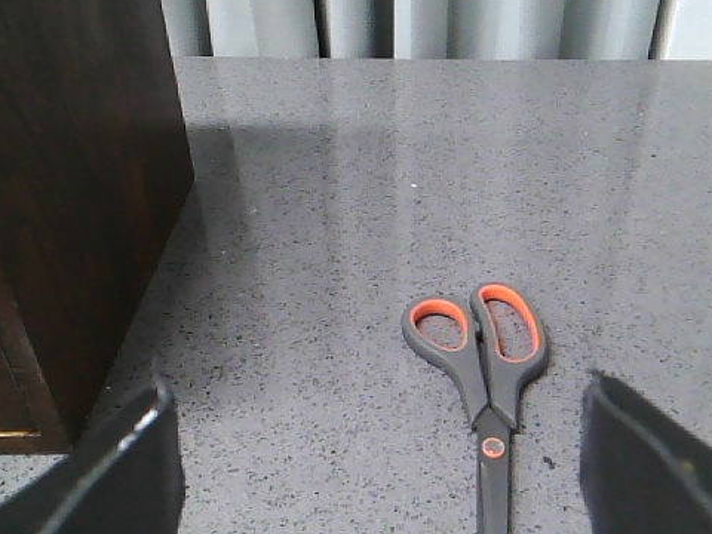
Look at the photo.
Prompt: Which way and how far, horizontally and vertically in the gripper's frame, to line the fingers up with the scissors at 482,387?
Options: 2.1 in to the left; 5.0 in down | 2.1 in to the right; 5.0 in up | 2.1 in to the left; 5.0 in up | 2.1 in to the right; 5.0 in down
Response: 2.1 in to the right; 5.0 in down

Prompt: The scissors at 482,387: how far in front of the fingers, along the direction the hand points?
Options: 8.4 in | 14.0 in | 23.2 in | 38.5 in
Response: 8.4 in

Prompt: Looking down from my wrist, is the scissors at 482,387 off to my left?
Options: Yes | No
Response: No

